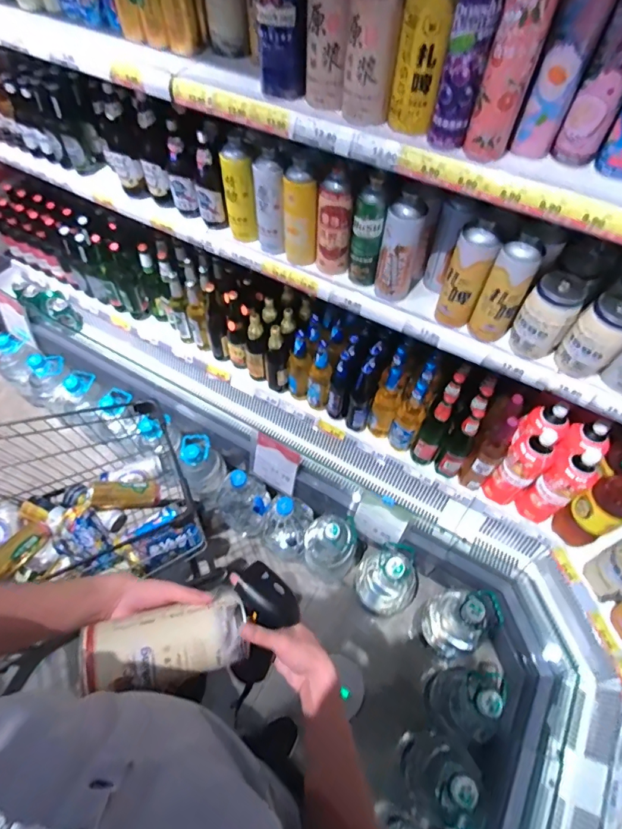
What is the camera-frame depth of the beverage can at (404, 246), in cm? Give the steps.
Edges: (412, 193), (389, 301)
Physical span across the view ≈ 24.4 cm
Span in pixels = √((412 - 389)² + (301 - 193)²) = 110 px
Focal length ≈ 440 px
Distance from the camera = focal length × physical span / span in pixels = 440 × 24.4 / 110 = 97.6 cm
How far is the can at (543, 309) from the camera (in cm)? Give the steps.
Edges: (571, 275), (521, 358)
Physical span across the view ≈ 19.7 cm
Span in pixels = √((571 - 521)² + (358 - 275)²) = 97 px
Distance from the camera = focal length × physical span / span in pixels = 440 × 19.7 / 97 = 89.4 cm
